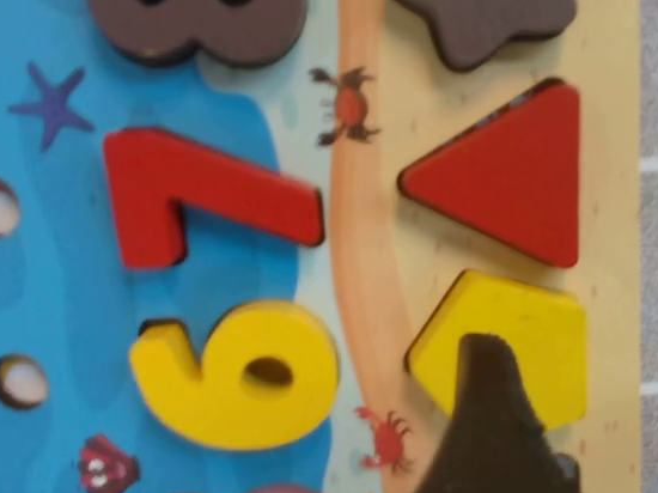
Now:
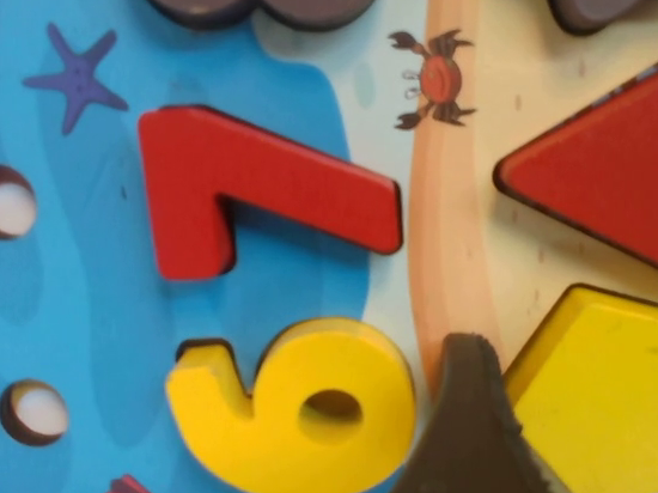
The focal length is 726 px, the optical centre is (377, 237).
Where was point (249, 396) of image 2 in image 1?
[199, 363]
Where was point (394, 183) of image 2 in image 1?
[316, 189]
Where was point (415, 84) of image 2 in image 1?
[331, 110]
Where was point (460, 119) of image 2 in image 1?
[367, 138]
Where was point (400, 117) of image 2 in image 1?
[319, 137]
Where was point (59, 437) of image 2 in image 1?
[40, 402]
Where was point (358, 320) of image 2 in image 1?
[290, 302]
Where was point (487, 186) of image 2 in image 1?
[392, 191]
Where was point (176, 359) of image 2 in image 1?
[138, 335]
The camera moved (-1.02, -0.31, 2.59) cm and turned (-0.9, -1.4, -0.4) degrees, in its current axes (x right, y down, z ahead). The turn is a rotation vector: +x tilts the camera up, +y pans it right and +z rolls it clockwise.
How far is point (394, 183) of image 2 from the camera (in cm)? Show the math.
Same point in image 1: (316, 189)
Lens distortion: small
With the camera's turn undone = (316, 189) rotated by (0.9, 1.4, 0.4) degrees = (334, 177)
Disparity in x = 334 − 394 = -60 px
Pixels from centre = 334 − 377 = -43 px
Depth = (focal length × move right − pixels from centre × move ahead) / disparity = (726 × (-1.02) − (-43) × 2.59) / (-60) = (-740.52 − (-111.37)) / (-60) = -629.15 / (-60) = 10.5 cm
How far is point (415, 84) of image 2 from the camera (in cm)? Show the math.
Same point in image 1: (331, 110)
Lens distortion: small
With the camera's turn undone = (331, 110) rotated by (0.9, 1.4, 0.4) degrees = (350, 98)
Disparity in x = 350 − 415 = -65 px
Pixels from centre = 350 − 377 = -27 px
Depth = (focal length × move right − pixels from centre × move ahead) / disparity = (726 × (-1.02) − (-27) × 2.59) / (-65) = (-740.52 − (-69.93)) / (-65) = -670.59 / (-65) = 10.3 cm
